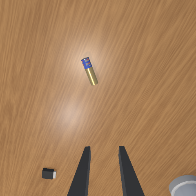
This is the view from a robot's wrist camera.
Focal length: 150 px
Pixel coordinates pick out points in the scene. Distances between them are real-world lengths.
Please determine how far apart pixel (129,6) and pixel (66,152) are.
approx. 0.331 m
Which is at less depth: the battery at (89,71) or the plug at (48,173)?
the battery
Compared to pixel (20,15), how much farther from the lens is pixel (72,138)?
approx. 0.106 m
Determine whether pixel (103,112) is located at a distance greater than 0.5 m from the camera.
no
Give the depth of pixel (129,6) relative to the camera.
approx. 0.235 m
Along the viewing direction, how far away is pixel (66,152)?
approx. 0.371 m
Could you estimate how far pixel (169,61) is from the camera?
approx. 0.269 m
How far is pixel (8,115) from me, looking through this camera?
approx. 0.329 m
